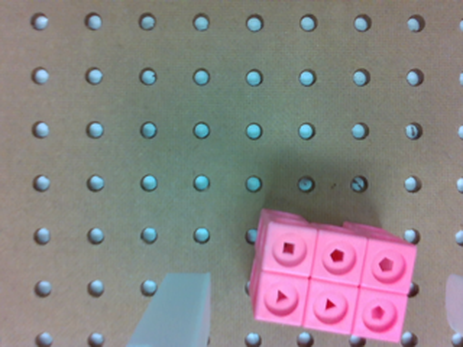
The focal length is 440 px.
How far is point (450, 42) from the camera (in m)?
0.211
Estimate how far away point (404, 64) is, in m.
0.211
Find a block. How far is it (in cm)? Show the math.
Pixel: (332, 301)
Edge pixels: (307, 303), (354, 310)
Apparent span = sqrt((354 - 307)^2 + (310 - 303)^2) = 48 px
Real span ≈ 1.9 cm
Depth = focal length * real span / apparent span = 440 * 1.9 / 48 = 17.4 cm
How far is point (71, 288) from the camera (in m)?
0.215
